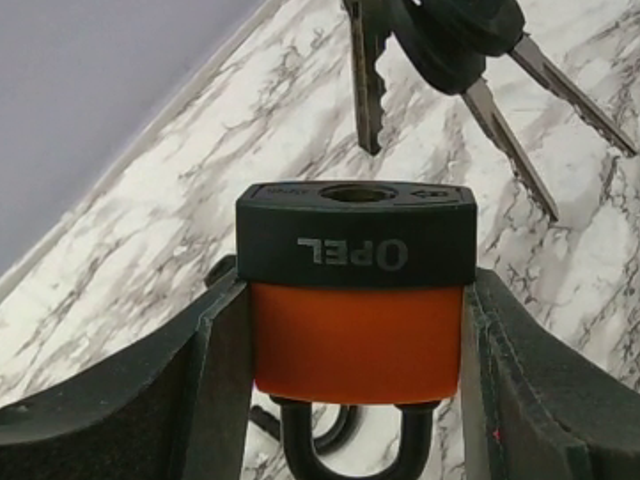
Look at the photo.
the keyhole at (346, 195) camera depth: 13.6 cm
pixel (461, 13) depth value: 11.2 cm
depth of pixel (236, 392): 12.5 cm
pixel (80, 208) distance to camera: 60.9 cm
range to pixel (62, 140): 60.2 cm
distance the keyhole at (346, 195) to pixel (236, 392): 4.2 cm
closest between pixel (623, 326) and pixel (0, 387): Pixel (623, 326)
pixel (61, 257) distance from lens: 55.2 cm
